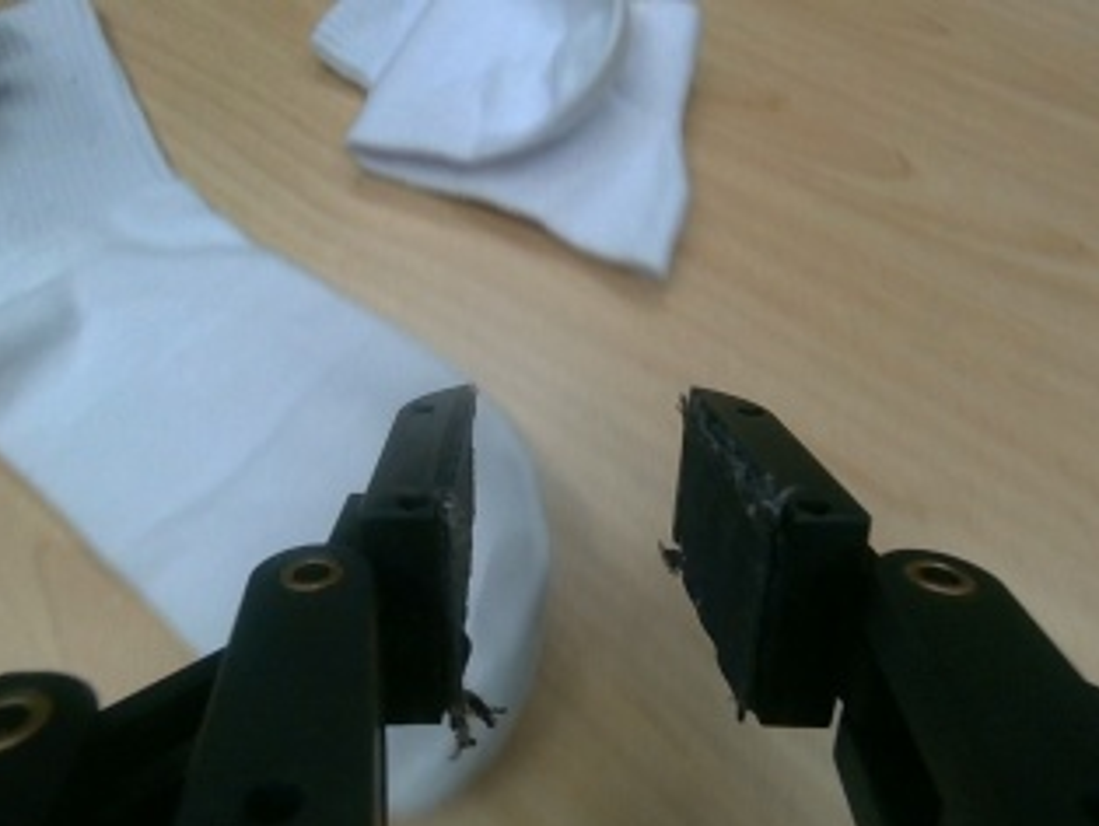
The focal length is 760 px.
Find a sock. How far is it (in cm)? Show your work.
Pixel: (523, 113)
Edge pixels: (351, 138), (680, 138)
Size in the image = 680 - 351 = 329 px
Real size: about 8.9 cm
Distance = focal length * real size / size in the image = 760 * 8.9 / 329 = 20.6 cm
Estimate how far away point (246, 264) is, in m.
0.20
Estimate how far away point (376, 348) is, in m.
0.18
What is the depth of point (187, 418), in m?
0.18
